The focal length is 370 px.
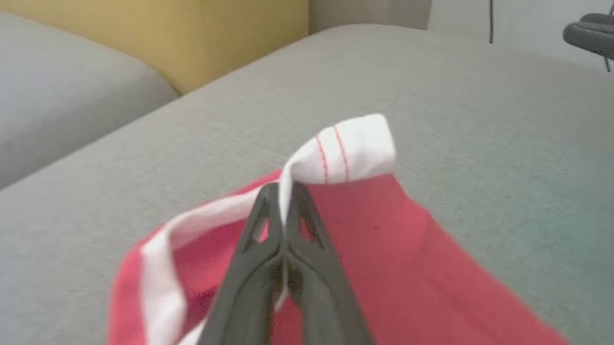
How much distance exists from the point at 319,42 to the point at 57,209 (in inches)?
17.11

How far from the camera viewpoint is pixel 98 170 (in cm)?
30.9

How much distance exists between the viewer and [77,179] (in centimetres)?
30.2

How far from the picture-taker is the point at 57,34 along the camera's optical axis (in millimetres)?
683

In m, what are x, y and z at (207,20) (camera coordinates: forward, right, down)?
(0.573, -0.158, -0.243)

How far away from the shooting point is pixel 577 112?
1.257ft

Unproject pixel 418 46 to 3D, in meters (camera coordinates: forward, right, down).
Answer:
(0.525, 0.156, -0.178)

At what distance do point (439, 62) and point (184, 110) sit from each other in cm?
32.1

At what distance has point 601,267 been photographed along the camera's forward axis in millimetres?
250

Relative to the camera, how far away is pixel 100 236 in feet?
0.806

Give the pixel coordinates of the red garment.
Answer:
[441,298]

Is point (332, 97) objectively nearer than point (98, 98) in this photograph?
Yes

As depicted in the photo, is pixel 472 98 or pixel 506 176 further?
pixel 472 98

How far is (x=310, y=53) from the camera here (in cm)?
52.1

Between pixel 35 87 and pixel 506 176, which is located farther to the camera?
pixel 35 87

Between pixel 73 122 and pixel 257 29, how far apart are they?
34.0cm

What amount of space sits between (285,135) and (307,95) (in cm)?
8.3

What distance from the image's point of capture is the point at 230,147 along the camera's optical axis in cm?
32.4
